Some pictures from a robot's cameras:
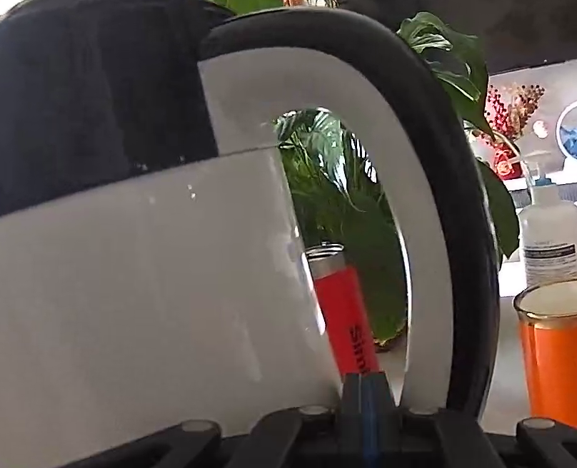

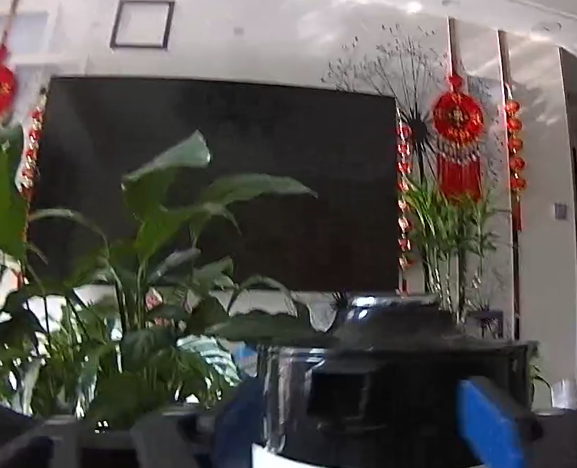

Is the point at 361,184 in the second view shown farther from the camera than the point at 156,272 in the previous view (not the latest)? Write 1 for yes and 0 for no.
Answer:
1
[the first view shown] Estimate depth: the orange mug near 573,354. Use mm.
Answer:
320 millimeters
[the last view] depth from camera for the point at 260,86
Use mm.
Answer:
2562 millimeters
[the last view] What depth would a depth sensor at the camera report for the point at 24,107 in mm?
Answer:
2483 millimeters
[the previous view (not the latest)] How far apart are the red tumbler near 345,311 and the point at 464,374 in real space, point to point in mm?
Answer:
271 millimeters
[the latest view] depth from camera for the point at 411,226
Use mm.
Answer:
2469 millimeters
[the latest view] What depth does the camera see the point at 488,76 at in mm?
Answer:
2789 millimeters
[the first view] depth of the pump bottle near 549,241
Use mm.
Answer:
514 millimeters
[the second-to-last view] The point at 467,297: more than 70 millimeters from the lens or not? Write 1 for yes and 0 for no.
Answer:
1
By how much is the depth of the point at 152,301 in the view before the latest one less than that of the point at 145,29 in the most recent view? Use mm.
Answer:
2501 millimeters
